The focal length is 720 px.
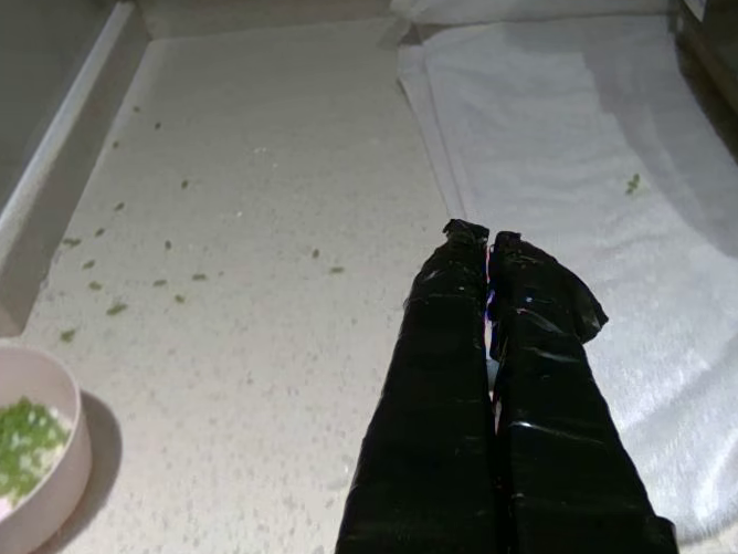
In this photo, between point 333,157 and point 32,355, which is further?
point 333,157

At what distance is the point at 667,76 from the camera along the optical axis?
574 mm

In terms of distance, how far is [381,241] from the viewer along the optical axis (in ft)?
1.57

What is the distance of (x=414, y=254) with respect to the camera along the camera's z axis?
0.46 metres

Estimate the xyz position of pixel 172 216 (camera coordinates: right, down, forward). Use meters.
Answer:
(-0.141, -0.043, 0.531)

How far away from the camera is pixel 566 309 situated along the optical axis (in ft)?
0.35

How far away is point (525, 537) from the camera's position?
0.07 meters

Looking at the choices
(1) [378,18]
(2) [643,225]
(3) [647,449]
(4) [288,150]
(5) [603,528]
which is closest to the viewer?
(5) [603,528]

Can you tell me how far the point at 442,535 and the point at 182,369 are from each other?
1.199ft

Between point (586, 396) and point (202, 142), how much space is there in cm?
55.2

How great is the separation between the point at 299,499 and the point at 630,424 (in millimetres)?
166

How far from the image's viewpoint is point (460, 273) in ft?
0.40

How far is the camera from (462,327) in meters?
0.10

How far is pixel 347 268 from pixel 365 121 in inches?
7.01

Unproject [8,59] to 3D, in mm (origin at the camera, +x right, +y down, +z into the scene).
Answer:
(-247, -149, 518)

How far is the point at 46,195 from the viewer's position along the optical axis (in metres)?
0.52
